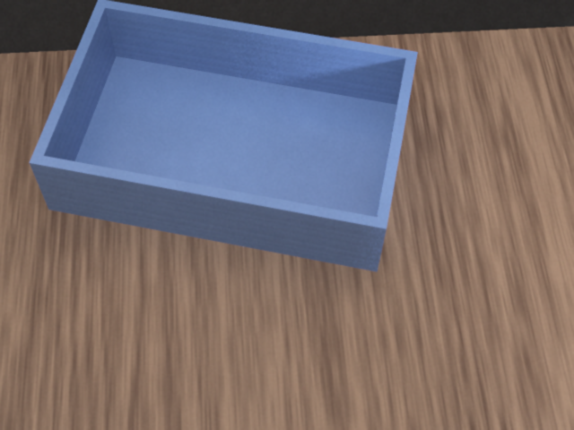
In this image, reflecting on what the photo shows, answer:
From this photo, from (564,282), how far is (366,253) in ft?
0.23

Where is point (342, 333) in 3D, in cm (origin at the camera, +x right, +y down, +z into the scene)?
(1.9, 4.0, 30.8)

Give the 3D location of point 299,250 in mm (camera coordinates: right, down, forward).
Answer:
(4, 12, 319)

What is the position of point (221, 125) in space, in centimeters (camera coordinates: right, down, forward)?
(-2.5, -3.4, 34.8)

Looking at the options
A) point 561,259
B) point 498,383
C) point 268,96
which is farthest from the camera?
point 268,96

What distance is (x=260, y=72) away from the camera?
1.162 feet

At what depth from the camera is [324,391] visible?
0.30 m

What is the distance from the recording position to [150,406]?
0.29 metres

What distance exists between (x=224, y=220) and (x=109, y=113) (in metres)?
0.07

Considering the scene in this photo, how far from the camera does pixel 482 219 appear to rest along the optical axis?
332 millimetres

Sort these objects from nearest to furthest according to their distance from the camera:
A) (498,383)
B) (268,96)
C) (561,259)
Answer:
(498,383), (561,259), (268,96)

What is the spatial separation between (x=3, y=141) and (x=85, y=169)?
0.198 ft

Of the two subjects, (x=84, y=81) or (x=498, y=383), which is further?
(x=84, y=81)

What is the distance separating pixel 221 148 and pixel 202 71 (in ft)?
0.12

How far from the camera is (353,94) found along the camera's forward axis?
0.35 meters

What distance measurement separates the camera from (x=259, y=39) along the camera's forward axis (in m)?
0.34

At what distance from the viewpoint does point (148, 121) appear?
0.35 metres

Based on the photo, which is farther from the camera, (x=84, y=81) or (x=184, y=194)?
(x=84, y=81)

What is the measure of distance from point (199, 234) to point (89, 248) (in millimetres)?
39

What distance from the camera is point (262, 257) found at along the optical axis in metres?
0.32

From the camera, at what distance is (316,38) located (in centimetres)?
33.4

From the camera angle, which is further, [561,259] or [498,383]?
[561,259]

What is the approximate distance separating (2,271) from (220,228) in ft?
0.26
